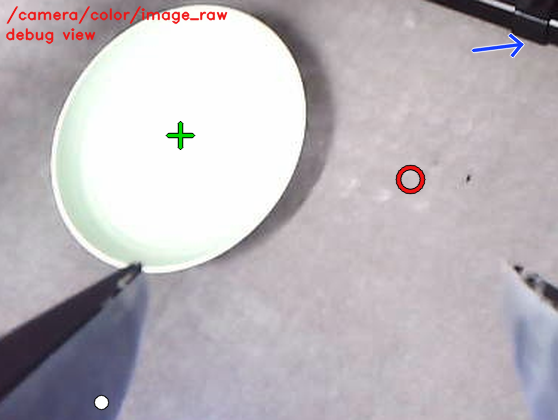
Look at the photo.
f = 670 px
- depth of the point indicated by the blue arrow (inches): 16.6
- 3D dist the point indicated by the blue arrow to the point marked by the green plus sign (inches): 10.0
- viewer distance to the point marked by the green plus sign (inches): 19.9
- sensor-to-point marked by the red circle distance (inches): 16.9
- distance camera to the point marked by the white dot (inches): 4.5
